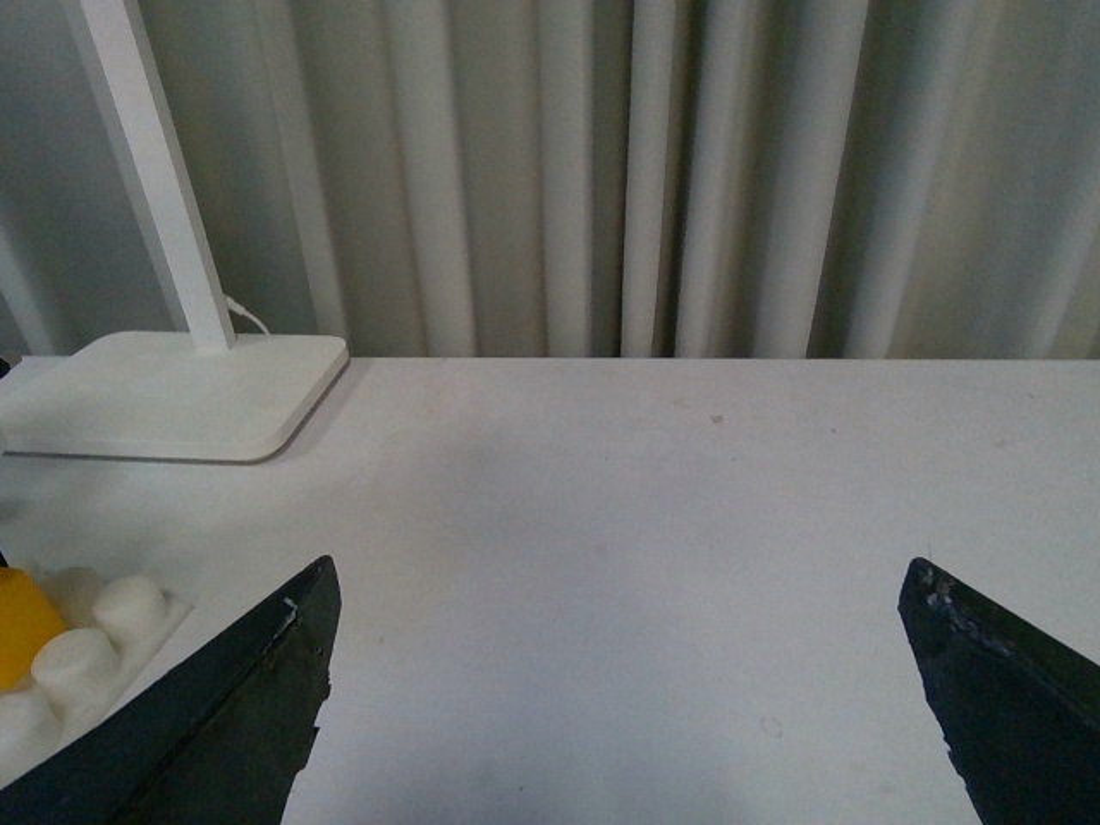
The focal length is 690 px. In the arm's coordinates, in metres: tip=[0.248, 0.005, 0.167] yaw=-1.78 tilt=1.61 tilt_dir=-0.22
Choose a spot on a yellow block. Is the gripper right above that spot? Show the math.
Yellow block: at (31, 623)
Where the gripper would land: below the picture
Gap right in the picture ≈ -0.220 m
Gap up in the picture ≈ 0.125 m
Picture right, in the arm's axes = (cos(yaw), sin(yaw)) = (cos(-1.78), sin(-1.78)) = (-0.208, -0.978)
Picture up, in the arm's axes = (-sin(yaw), cos(yaw)) = (0.978, -0.208)
Move = gap right × picture right + gap up × picture up = -0.220 × (-0.208, -0.978) + 0.125 × (0.978, -0.208) = (0.168, 0.189) m
Goal = tip + move = (0.248, 0.005) + (0.168, 0.189) = (0.416, 0.194) m
Length of the move = √(0.168² + 0.189²) = 0.253 m
Lined up (within 0.02 m)? 0.253 ≥ 0.02, so no
